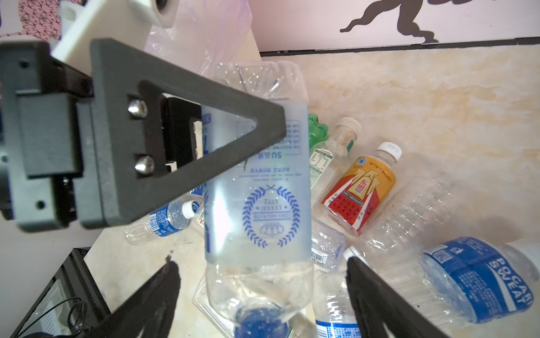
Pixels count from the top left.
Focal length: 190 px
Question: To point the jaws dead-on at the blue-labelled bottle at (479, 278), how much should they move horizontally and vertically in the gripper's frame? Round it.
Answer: right 20 cm and down 8 cm

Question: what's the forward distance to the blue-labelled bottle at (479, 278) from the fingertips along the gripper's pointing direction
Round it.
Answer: 4 cm

